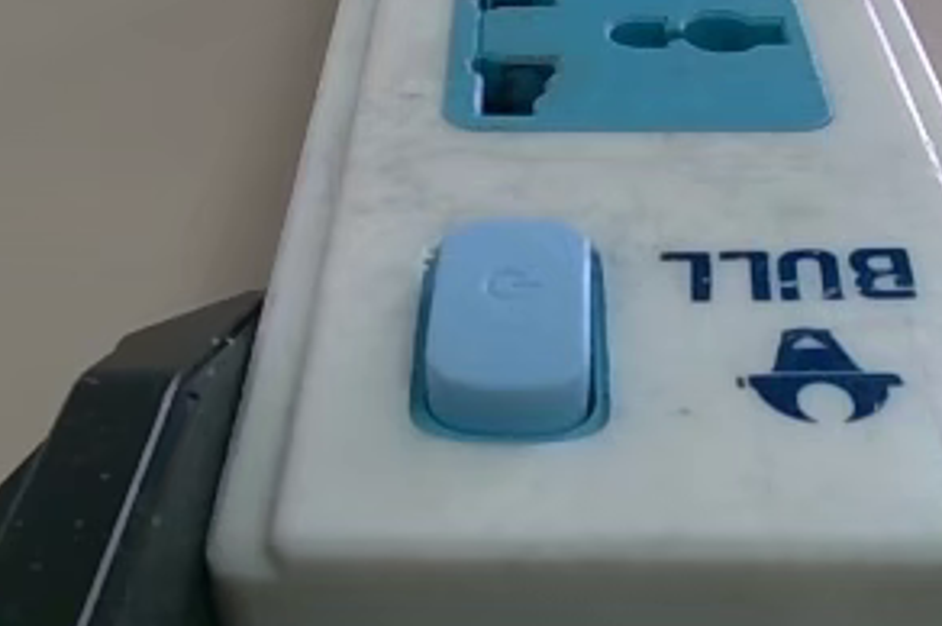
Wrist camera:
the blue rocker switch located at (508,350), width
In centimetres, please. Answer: Approx. 1.1cm.
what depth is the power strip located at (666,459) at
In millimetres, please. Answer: Approx. 79mm.
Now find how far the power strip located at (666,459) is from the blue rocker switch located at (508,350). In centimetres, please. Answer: Approx. 1.2cm.
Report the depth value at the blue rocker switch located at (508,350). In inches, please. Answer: Approx. 3.2in.
